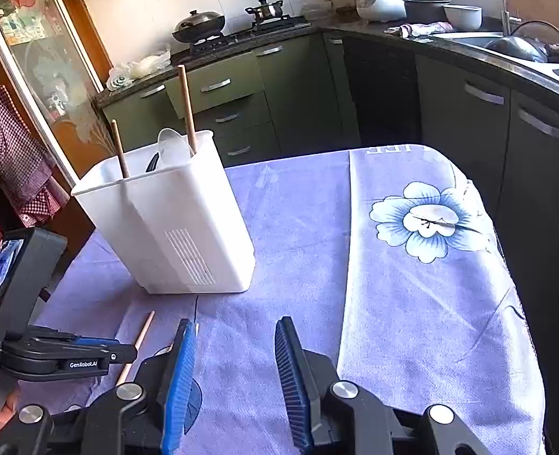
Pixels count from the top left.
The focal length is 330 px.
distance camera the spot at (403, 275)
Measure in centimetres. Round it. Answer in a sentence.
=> The estimated depth of the spot at (403, 275) from the camera is 30cm.
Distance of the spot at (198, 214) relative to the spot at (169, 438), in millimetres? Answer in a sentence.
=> A string stretched from the spot at (169, 438) to the spot at (198, 214) would measure 213mm.
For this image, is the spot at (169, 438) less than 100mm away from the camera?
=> yes
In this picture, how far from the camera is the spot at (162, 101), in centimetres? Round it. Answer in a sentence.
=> In camera coordinates, the spot at (162, 101) has a depth of 157cm.
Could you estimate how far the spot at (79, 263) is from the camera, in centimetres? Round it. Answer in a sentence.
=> Measured from the camera, the spot at (79, 263) is 45cm away.
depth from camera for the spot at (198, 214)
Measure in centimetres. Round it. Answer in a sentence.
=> The camera sees the spot at (198, 214) at a depth of 26cm.
